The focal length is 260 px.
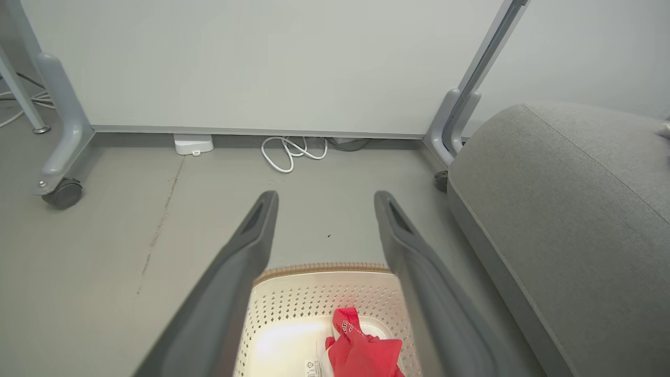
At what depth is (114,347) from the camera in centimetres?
36.2

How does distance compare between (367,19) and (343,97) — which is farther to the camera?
(343,97)

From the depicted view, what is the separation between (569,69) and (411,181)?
23.17 inches

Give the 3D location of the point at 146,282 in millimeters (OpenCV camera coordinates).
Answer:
(-328, 179, 435)

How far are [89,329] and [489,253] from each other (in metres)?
0.703

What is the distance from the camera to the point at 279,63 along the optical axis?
57.0 cm

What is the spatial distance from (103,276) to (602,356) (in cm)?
76.0

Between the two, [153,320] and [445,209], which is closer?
[153,320]

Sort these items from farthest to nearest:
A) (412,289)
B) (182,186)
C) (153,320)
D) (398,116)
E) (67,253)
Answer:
(398,116) → (182,186) → (67,253) → (153,320) → (412,289)

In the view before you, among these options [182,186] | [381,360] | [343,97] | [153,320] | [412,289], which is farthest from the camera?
[343,97]

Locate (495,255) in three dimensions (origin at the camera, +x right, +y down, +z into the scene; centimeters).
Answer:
(30.9, 14.4, 48.2)

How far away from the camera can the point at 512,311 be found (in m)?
0.458

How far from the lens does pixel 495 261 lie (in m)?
0.485

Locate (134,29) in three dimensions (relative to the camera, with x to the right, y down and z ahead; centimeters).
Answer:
(-38.0, -28.6, 46.6)

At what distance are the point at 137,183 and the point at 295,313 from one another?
1.550 feet

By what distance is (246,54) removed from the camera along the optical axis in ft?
1.777

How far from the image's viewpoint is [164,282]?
44.0 cm

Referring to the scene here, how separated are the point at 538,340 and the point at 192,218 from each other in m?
0.679

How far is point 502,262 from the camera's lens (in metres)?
0.465

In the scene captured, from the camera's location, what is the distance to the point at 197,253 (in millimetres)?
489

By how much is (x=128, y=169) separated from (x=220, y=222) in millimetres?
282

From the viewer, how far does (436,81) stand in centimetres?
69.1

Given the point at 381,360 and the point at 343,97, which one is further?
the point at 343,97
